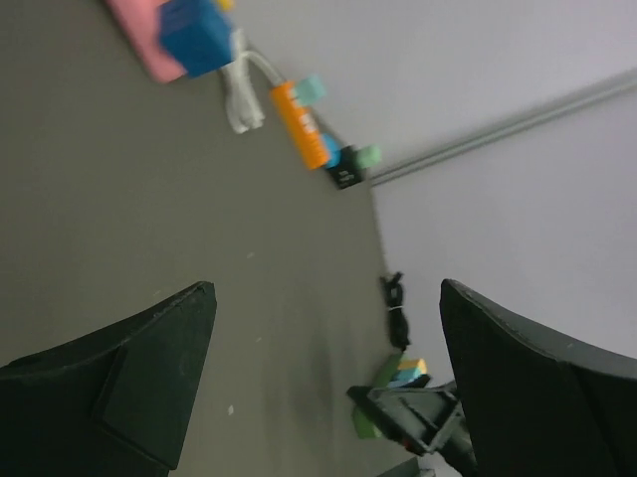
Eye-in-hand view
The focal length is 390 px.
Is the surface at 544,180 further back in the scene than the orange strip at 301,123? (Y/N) Y
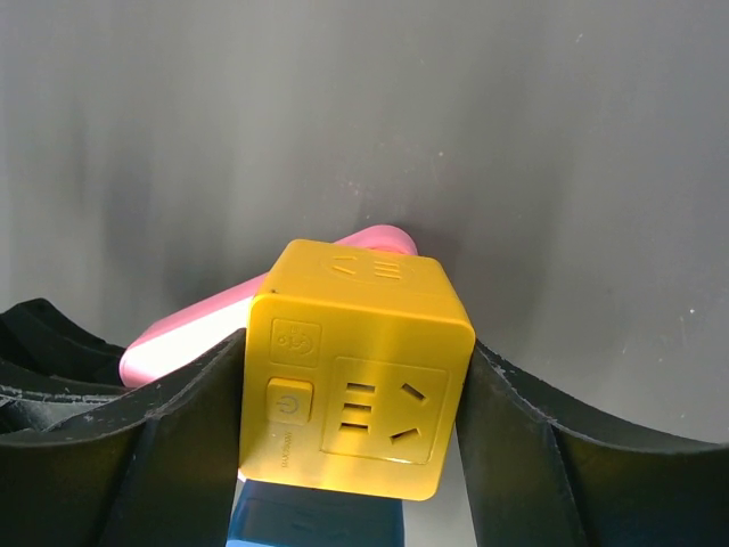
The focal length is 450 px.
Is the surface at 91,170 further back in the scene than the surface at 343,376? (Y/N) Y
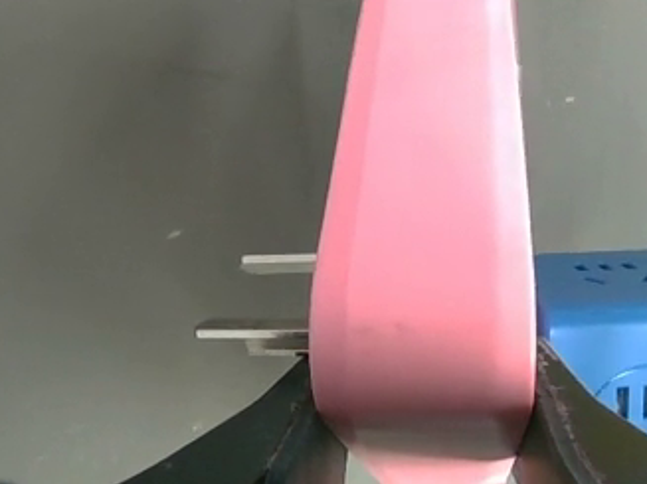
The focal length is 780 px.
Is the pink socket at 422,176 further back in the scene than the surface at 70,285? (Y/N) N
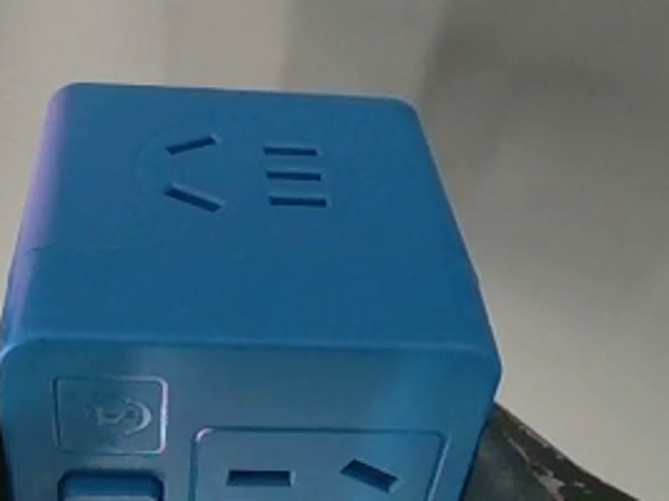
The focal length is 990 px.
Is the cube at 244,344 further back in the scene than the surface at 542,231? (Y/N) N
